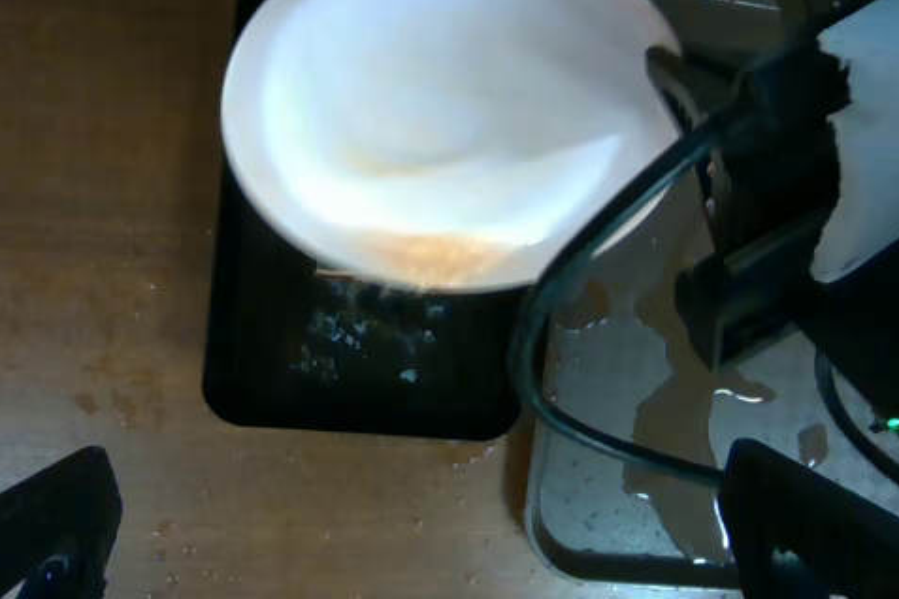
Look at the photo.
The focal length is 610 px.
Q1. Check whether the black tray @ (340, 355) lies right of the TCP. (Y/N)
A1. N

Q2. What's the along-axis gap between the gripper tips and the black tray?
A2. 10 inches

